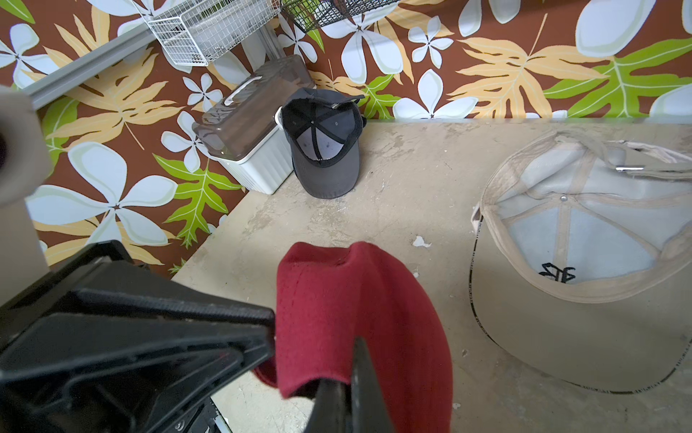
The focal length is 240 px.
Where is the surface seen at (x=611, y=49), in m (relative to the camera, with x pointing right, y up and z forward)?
(0.438, 0.255, 0.397)

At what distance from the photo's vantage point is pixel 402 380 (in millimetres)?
101

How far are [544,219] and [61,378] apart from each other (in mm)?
469

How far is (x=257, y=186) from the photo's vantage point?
2.237ft

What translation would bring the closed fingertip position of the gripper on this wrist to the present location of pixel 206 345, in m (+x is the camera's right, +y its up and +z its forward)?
(-0.056, 0.002, 0.002)

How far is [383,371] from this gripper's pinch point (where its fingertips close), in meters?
0.016

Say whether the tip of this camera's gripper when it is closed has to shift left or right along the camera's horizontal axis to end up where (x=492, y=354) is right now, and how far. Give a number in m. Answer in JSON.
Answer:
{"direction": "right", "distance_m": 0.181}

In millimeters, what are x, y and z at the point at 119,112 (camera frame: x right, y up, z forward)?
(-500, 215, 538)

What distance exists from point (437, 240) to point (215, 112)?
600 millimetres

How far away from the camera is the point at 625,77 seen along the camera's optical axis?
16.17 inches

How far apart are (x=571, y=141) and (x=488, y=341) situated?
255mm

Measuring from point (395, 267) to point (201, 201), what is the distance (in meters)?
0.732

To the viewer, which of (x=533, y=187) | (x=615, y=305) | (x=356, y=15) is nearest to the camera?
(x=615, y=305)

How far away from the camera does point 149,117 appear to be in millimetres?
580

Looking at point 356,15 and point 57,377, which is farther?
point 356,15

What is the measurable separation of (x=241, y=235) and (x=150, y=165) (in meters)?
0.268

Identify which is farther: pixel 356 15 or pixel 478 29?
pixel 356 15

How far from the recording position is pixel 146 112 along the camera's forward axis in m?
0.575

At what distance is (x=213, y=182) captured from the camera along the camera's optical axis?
72.9 centimetres

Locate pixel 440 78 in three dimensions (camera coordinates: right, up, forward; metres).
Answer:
(0.231, 0.305, 0.579)

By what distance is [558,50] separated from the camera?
432mm

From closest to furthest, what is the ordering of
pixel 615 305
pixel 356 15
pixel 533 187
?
pixel 615 305 < pixel 533 187 < pixel 356 15

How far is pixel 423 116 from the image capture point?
26.70 inches

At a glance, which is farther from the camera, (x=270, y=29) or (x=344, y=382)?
(x=270, y=29)

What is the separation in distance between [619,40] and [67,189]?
3.422 ft

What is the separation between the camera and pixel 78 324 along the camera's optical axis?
0.087 meters

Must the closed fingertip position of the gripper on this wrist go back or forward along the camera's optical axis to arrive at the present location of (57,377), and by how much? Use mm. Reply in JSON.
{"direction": "back", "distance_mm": 17}
